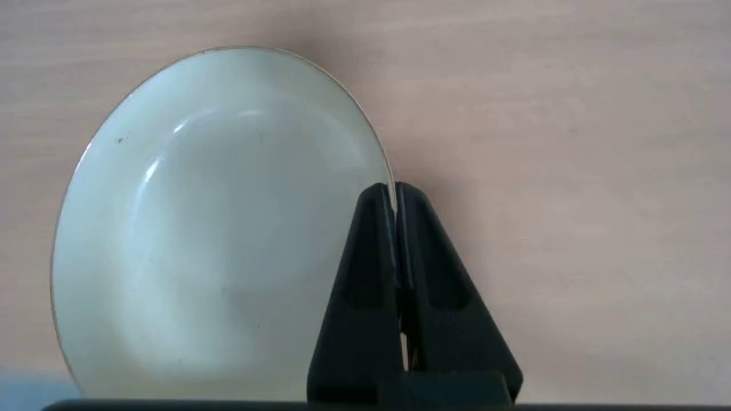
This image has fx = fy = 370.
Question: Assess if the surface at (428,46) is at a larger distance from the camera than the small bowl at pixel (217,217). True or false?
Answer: true

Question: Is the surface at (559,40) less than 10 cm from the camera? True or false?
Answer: false

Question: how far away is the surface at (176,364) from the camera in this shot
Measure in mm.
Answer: That's 148 mm.

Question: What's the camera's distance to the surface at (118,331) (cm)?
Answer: Its depth is about 14.9 cm.

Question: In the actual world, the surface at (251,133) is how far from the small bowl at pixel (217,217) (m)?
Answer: About 0.040 m, straight-line.

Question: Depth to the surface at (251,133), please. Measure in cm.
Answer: Around 16.1 cm.

